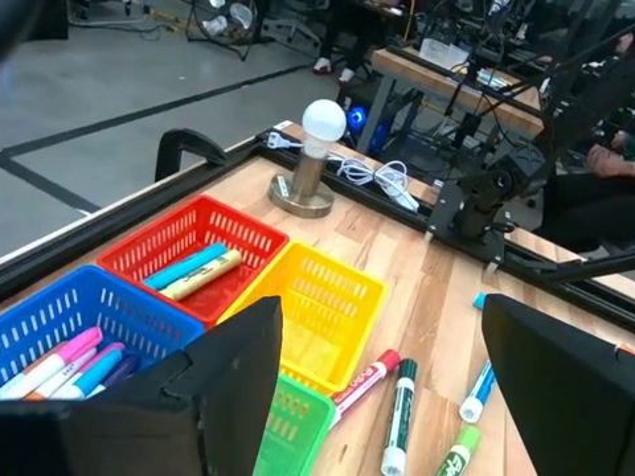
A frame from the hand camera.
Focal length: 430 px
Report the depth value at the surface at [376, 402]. 1.3 feet
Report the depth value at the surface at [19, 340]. 1.0 feet
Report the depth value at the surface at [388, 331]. 1.5 feet
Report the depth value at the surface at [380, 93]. 6.3 feet
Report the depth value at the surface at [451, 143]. 9.9 feet
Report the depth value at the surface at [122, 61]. 10.9 feet
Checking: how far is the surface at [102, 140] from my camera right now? 7.7 feet
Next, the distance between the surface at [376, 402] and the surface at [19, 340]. 0.9 feet
